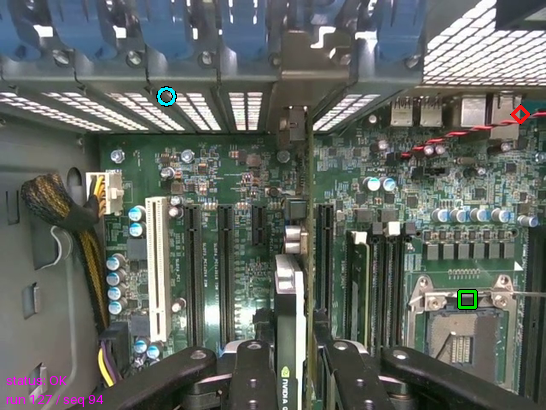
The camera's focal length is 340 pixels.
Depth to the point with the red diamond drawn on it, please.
20.6 cm.
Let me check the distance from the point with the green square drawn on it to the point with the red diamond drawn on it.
12.2 cm.
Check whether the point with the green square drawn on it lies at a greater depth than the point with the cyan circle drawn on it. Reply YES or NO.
YES.
